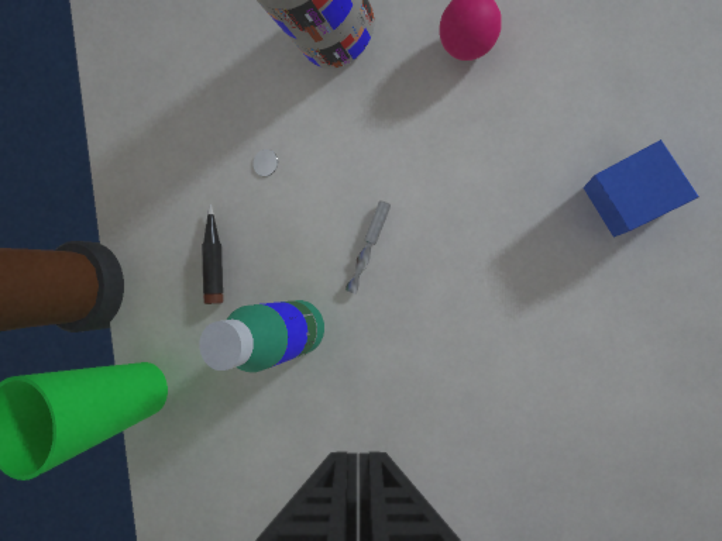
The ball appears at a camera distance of 28.7 cm.
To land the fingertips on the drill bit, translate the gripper 0.9 cm right, 2.0 cm up and 23.9 cm forward.
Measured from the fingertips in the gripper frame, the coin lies 8.1 cm left, 8.0 cm up and 29.4 cm forward.
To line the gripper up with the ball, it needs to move 7.4 cm right.
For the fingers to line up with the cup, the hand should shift 20.3 cm left.
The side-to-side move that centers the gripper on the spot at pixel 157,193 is 19.3 cm left.
